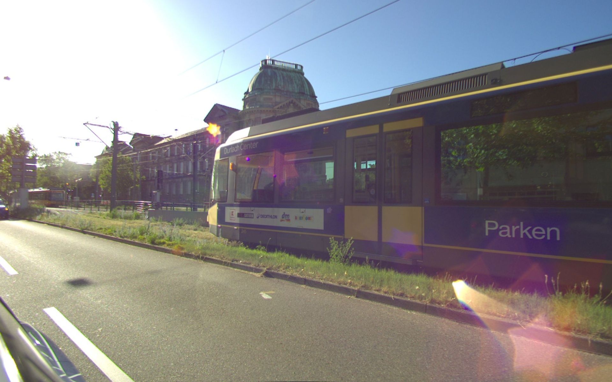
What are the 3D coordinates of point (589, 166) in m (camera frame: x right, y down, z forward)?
(3.55, -0.27, 3.92)

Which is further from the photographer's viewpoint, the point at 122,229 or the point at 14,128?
the point at 14,128

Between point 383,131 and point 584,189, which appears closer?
point 584,189

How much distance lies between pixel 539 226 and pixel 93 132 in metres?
29.0

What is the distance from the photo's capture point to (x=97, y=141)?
25.3 meters

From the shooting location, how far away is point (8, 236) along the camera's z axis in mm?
12546

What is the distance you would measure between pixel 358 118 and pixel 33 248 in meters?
9.99

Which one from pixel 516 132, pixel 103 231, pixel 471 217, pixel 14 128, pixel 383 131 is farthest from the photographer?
pixel 14 128

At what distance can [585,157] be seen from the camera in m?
3.94

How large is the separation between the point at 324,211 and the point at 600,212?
163 inches

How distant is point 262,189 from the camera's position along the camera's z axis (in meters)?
7.80

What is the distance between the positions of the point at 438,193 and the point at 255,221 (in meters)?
4.48

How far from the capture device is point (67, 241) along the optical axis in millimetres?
10518

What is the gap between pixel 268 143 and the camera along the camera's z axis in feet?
25.6

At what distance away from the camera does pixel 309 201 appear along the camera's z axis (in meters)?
6.82

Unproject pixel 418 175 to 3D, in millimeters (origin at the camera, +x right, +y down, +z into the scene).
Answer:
(1976, -239, 5383)

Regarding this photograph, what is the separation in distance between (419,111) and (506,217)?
2077mm

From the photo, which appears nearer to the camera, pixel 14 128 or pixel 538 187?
pixel 538 187

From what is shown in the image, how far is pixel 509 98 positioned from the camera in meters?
4.52

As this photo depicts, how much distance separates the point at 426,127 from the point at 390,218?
161cm

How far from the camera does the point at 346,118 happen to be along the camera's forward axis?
6273mm

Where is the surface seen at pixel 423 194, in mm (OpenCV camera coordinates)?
(2026, 76, 5258)

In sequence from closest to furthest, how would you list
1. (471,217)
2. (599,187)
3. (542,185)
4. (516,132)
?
(599,187) → (542,185) → (471,217) → (516,132)
